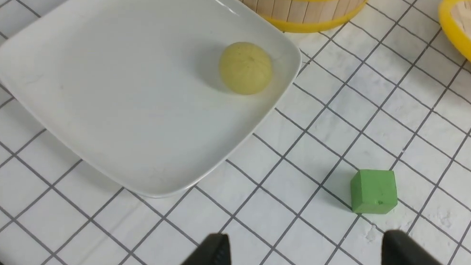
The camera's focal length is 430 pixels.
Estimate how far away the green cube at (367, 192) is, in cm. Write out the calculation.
Actual span: about 4.3 cm
Edges: (351, 192), (396, 192)
Apparent span = 396 - 351 = 45 px
Distance = focal length * actual span / apparent span = 430 * 4.3 / 45 = 41.1 cm
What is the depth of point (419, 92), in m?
0.503
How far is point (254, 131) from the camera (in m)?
0.449
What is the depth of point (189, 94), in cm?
45.1
